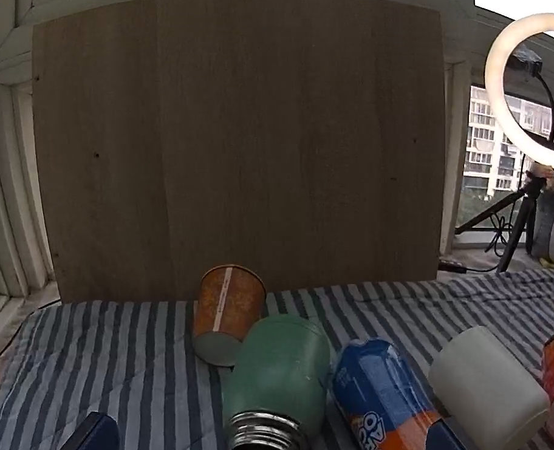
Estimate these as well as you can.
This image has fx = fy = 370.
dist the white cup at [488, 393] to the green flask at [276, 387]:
158 millimeters.
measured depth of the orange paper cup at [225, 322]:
322 millimeters.
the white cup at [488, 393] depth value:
223 millimeters.
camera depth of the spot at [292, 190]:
460 millimeters.
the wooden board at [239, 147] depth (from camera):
440 millimeters.
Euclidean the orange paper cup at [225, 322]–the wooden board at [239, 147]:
215 millimeters.
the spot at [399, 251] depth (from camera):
496 millimeters.
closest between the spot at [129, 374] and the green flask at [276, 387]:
The green flask at [276, 387].
